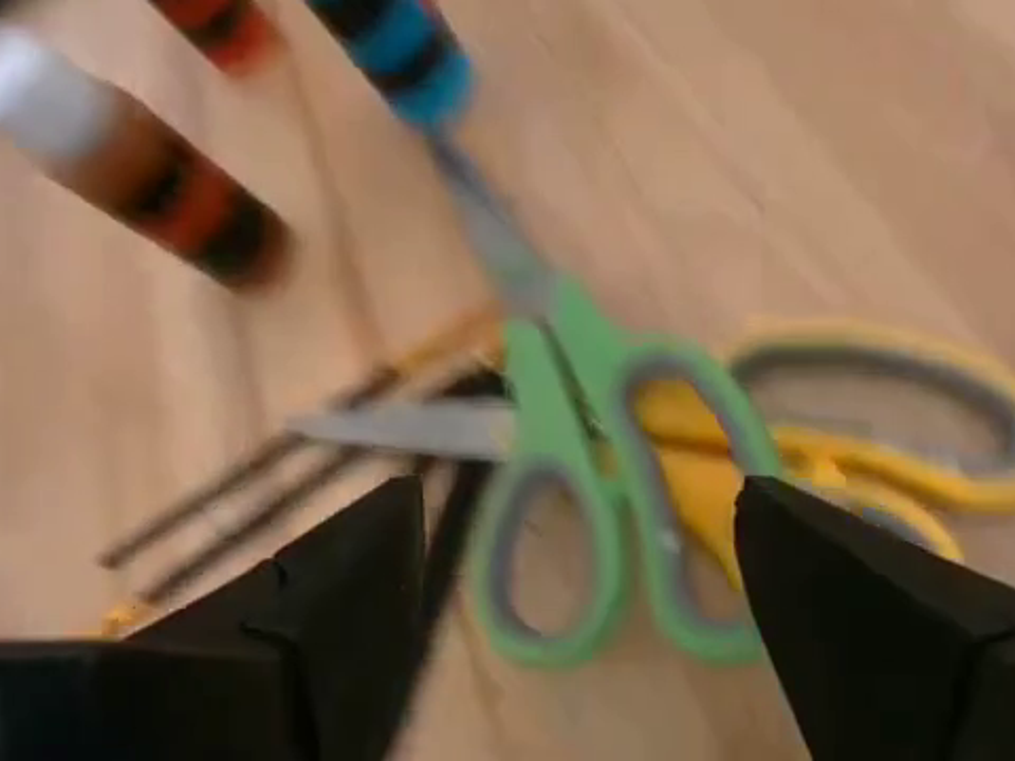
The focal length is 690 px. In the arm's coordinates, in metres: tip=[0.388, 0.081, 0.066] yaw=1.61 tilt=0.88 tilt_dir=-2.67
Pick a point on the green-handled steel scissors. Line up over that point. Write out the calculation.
Green-handled steel scissors: pixel (571, 476)
Going straight down, the gripper lands at: (669, 555)
Gap right in the image ≈ -0.020 m
Gap up in the image ≈ 0.020 m
Image right, in the arm's axes = (cos(yaw), sin(yaw)) = (cos(1.61), sin(1.61)) = (-0.039, 0.999)
Image up, in the arm's axes = (-sin(yaw), cos(yaw)) = (-0.999, -0.039)
Move = gap right × image right + gap up × image up = -0.020 × (-0.039, 0.999) + 0.020 × (-0.999, -0.039) = (-0.019, -0.021) m
New position = tip + move = (0.388, 0.081) + (-0.019, -0.021) = (0.369, 0.060) m
Distance to move = √((-0.019)² + (-0.021)²) = 0.028 m
Lined up already (within 0.02 m)? 0.028 ≥ 0.02, so no
